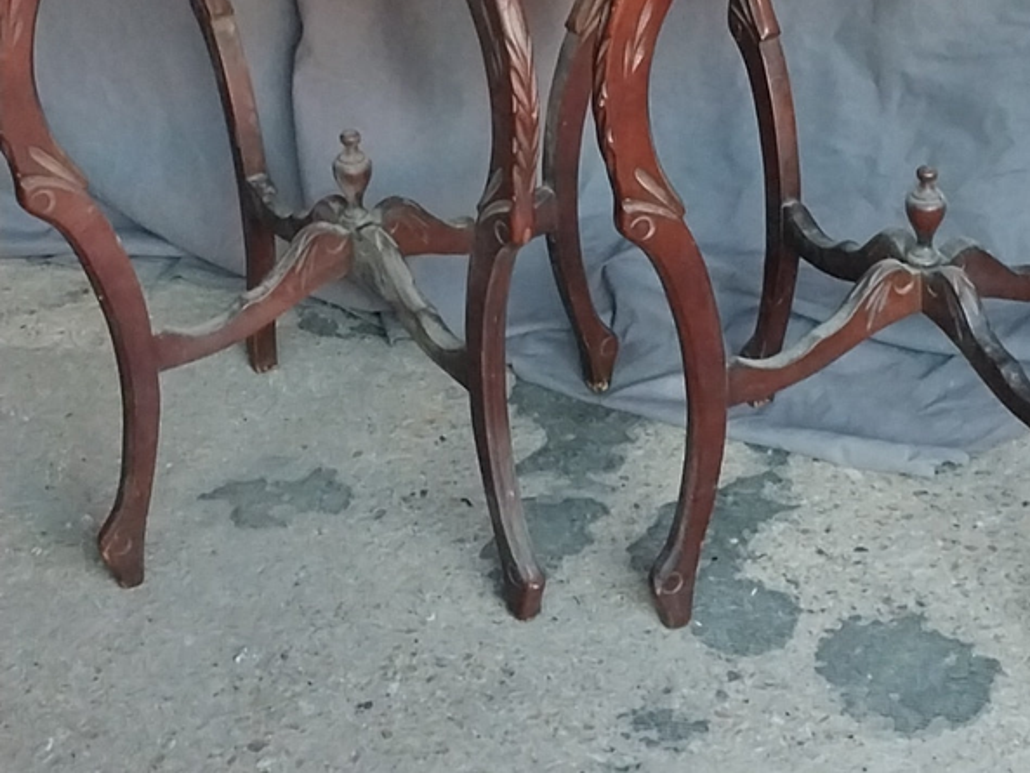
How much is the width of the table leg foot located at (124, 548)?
0.04 m.

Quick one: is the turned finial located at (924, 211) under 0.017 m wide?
No.

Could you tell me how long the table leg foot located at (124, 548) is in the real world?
0.07 m.

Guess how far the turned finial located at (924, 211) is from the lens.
2.31 m.

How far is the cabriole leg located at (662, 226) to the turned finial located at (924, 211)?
0.31 m.

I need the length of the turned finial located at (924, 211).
0.08 m.

